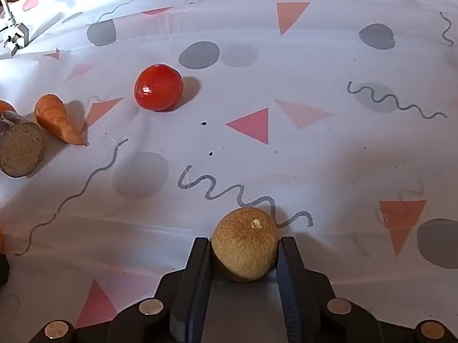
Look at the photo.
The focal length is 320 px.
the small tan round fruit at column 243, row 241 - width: 24 mm.
